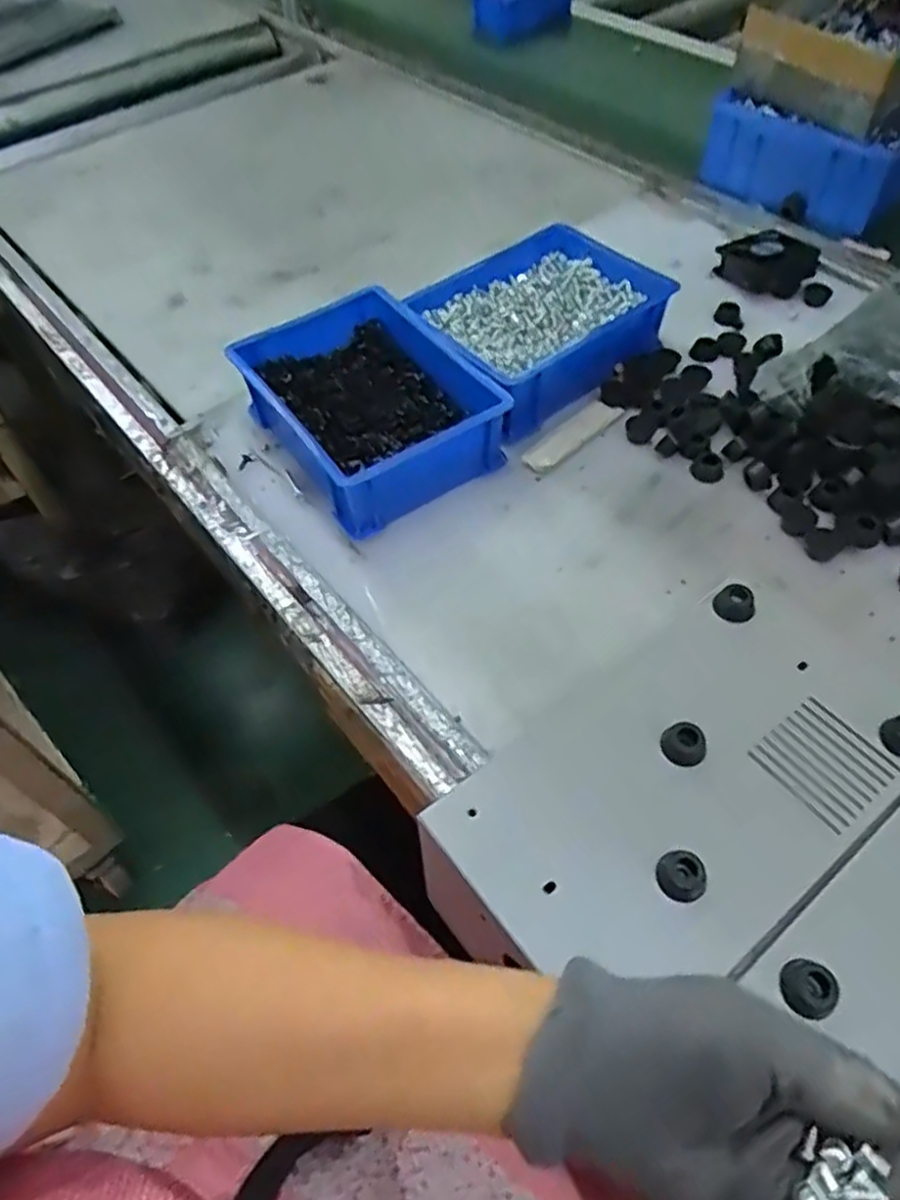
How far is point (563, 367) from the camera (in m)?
0.601
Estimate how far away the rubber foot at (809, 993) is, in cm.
33.7
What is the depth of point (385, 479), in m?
0.543
